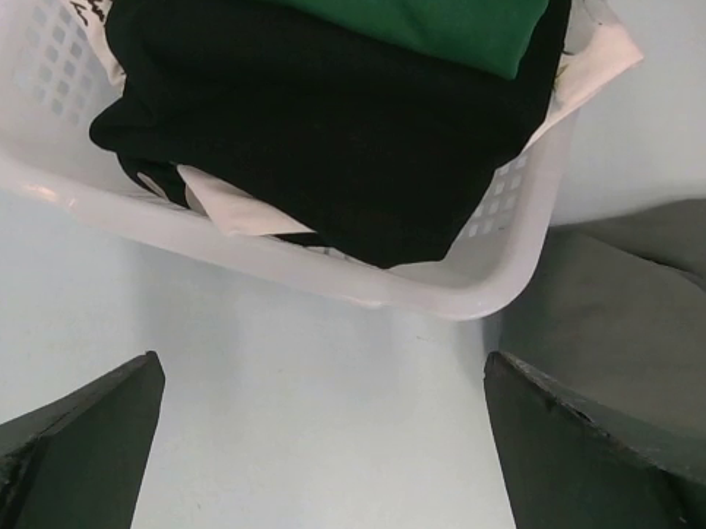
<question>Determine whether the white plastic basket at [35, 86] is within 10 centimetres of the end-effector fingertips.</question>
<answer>no</answer>
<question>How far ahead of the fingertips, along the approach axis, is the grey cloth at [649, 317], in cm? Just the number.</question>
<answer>10.2</answer>
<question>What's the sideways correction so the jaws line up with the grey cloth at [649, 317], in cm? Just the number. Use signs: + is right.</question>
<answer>+17.3</answer>
